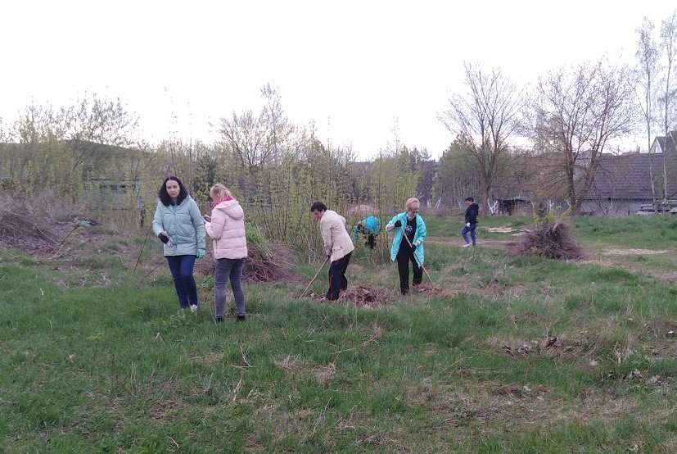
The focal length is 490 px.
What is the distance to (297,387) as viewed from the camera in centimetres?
387

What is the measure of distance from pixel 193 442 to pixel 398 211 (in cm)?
923

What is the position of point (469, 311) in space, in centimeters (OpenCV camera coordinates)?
(161, 104, 597)

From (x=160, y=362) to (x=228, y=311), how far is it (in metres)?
1.66

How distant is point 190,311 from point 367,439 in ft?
10.2

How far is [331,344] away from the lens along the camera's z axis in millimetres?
4820

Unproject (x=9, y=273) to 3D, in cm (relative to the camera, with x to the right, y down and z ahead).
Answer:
(-498, 70, 738)

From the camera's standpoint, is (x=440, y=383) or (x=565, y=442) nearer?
(x=565, y=442)

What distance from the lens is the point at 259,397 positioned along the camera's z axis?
371 cm

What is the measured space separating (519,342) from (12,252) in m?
8.78

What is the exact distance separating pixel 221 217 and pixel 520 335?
3.48m

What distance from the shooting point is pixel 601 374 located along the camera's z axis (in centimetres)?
429

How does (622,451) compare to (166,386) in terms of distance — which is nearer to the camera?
(622,451)

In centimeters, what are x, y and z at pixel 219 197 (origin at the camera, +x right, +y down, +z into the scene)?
(-140, -34, 574)

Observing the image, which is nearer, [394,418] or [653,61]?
[394,418]

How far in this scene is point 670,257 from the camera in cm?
1170

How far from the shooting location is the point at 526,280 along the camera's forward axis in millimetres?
8766

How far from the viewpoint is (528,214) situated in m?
28.0

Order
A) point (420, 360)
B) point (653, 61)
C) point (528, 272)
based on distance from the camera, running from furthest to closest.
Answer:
point (653, 61), point (528, 272), point (420, 360)

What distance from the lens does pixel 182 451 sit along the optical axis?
2.96 meters

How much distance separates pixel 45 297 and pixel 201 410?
4.02 metres

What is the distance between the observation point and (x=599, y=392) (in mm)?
3984

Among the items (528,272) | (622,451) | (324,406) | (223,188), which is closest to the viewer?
(622,451)
